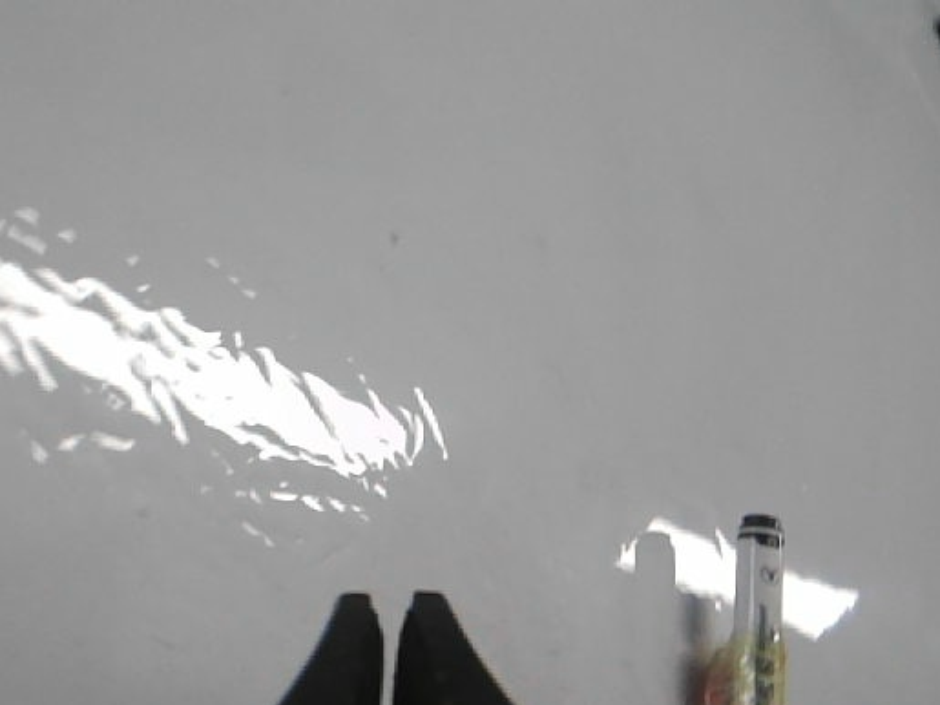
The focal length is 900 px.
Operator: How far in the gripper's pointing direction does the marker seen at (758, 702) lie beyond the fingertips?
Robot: 5.8 inches
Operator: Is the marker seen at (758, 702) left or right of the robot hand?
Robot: Right
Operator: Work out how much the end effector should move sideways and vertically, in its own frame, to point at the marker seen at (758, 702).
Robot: Right: 4.8 inches, down: 5.0 inches
